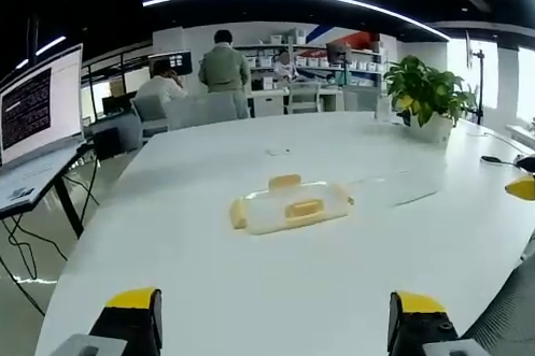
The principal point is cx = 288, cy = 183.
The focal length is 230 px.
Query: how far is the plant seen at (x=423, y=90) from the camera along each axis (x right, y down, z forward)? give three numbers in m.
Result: [0.523, -0.347, 0.643]
